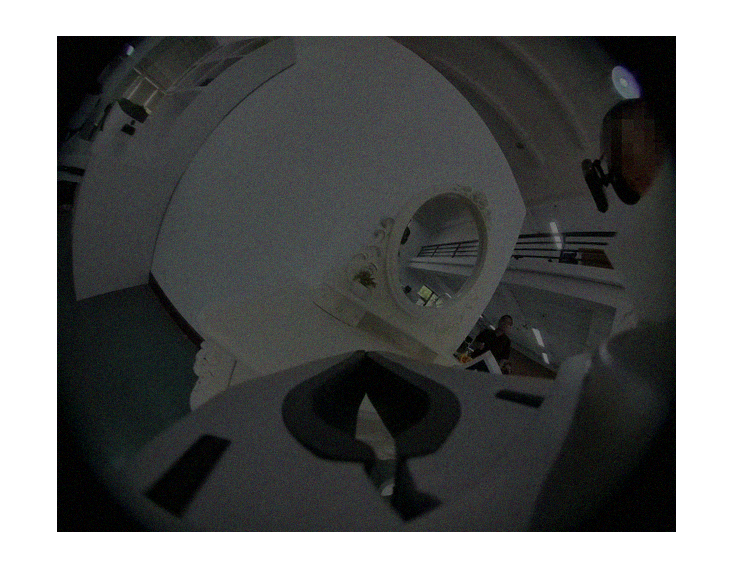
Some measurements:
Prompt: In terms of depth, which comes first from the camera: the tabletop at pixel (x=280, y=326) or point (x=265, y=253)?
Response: The tabletop at pixel (x=280, y=326).

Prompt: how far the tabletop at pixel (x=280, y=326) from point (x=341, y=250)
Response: 39.7 cm.

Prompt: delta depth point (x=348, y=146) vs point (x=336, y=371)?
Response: 43.3 cm.

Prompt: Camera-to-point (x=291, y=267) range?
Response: 56.9 cm.

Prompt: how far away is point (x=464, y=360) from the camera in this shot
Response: 60.1 cm.

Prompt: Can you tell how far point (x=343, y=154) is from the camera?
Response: 51.4 cm.

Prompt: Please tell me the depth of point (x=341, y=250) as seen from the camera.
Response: 58.6 cm.

